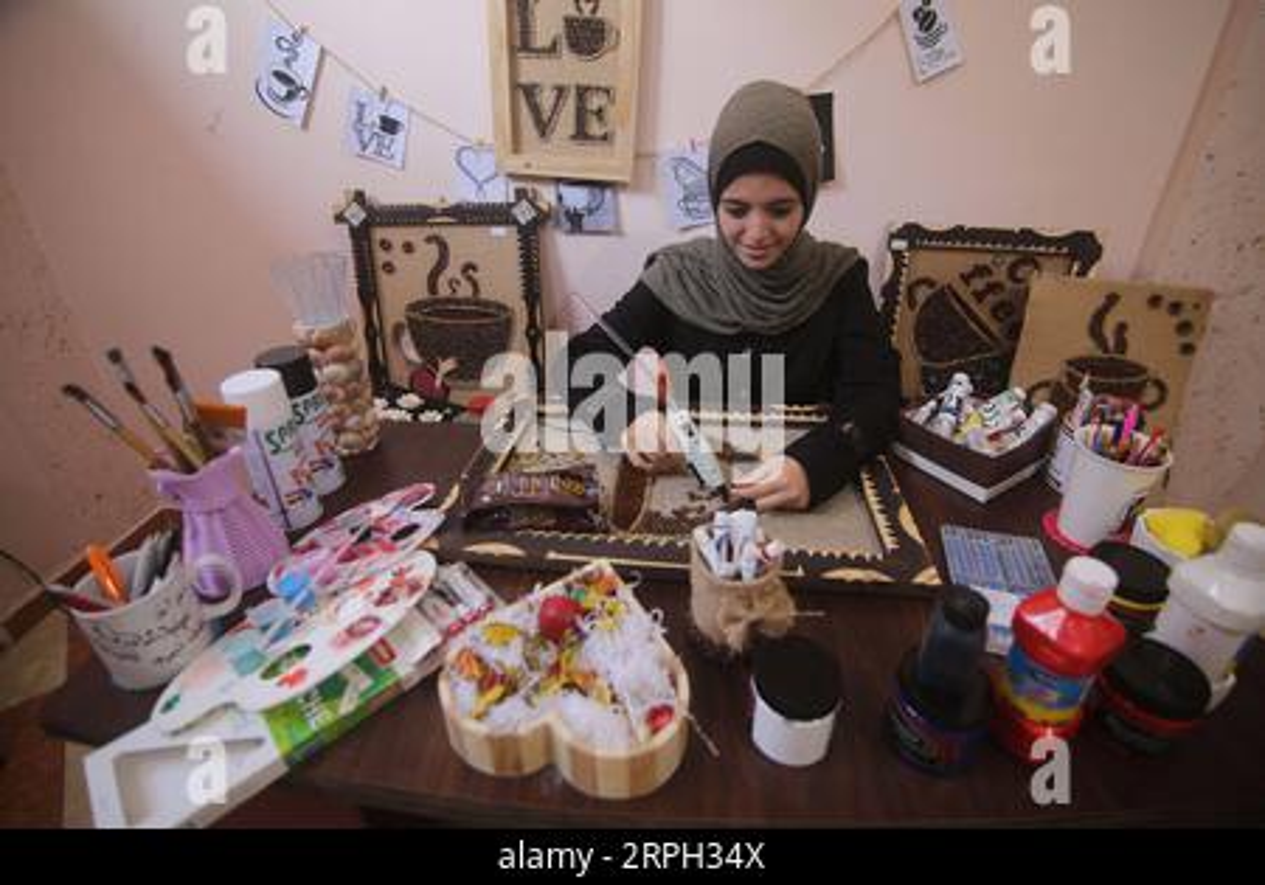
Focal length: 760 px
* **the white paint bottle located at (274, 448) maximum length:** 17.0 centimetres
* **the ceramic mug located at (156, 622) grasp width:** 10.7 centimetres
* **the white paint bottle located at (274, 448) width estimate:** 5.7 centimetres
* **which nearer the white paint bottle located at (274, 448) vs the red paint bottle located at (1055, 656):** The red paint bottle
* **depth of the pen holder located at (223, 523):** 71.6 centimetres
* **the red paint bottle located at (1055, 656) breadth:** 6.5 centimetres
